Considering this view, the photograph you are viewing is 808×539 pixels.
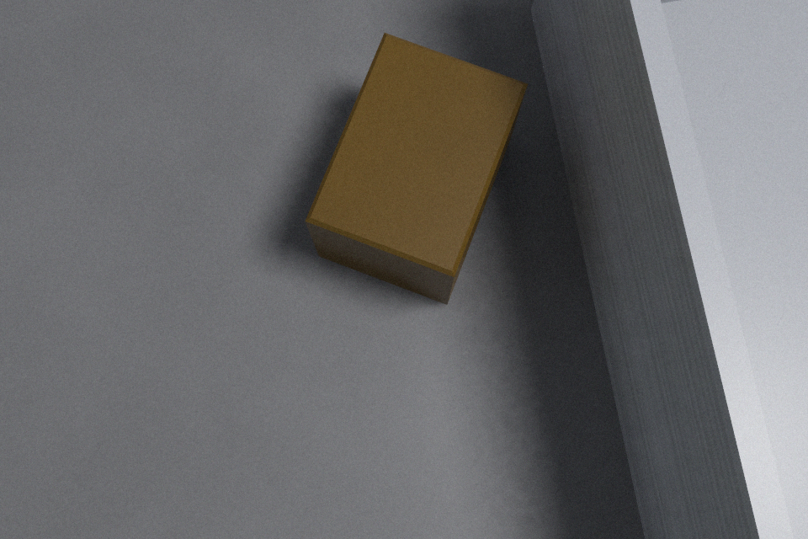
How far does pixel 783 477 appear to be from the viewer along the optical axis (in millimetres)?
217

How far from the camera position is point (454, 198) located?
0.650 feet

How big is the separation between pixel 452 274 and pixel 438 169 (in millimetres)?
22

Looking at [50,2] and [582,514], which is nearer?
[582,514]

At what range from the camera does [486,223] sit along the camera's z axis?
233 millimetres

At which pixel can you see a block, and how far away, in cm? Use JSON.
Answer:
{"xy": [414, 168], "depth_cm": 20.0}

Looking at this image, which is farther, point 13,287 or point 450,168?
point 13,287

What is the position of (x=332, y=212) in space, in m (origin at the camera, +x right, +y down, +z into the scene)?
(-0.015, -0.012, 0.198)

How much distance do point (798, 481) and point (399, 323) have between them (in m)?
0.098

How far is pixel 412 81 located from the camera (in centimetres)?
20.4

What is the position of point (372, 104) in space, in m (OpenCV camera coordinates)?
(-0.007, -0.035, 0.203)

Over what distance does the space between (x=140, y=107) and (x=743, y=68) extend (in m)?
0.151

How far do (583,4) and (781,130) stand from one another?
7.2 centimetres

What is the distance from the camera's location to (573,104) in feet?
0.709

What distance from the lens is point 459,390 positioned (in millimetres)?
224

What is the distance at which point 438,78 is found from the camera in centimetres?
20.4

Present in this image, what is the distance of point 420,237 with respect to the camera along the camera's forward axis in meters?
0.196

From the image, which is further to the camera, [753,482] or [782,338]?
[782,338]
